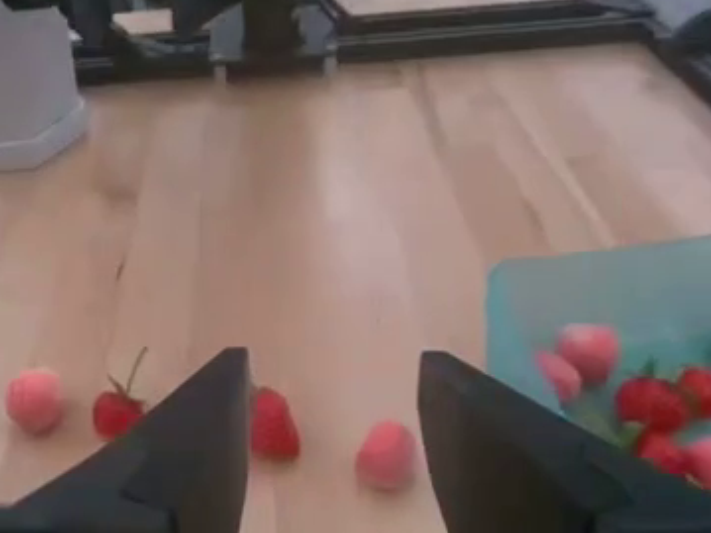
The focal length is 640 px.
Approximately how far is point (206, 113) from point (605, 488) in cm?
56.3

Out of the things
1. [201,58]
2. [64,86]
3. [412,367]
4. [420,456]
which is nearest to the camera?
[420,456]

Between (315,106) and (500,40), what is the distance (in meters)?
0.207

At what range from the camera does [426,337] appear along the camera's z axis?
1.262ft

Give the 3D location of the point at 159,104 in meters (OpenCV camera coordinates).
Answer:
(-0.186, -0.153, 0.593)

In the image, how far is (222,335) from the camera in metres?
0.381

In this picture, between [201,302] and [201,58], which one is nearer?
[201,302]

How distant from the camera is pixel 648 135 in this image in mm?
553

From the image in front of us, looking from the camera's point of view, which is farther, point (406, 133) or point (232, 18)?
point (232, 18)

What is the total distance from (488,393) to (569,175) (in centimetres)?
44.9

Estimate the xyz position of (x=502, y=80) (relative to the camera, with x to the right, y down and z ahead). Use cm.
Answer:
(13.3, -17.3, 62.5)

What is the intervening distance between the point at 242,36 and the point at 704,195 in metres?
0.422

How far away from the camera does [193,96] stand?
606 mm

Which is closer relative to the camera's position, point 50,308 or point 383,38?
point 50,308

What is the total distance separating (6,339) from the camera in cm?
37.2

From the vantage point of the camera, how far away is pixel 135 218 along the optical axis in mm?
464

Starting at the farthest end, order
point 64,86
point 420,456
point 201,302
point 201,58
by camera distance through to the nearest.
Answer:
point 201,58
point 64,86
point 201,302
point 420,456

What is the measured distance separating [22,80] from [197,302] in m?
0.245

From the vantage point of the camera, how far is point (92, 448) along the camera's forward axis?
32.0 centimetres

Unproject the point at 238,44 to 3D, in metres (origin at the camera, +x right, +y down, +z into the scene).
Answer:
(-0.116, -0.217, 0.628)

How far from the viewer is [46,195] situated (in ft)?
1.595

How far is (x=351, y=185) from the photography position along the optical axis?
1.637ft

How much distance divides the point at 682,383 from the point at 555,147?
255 millimetres
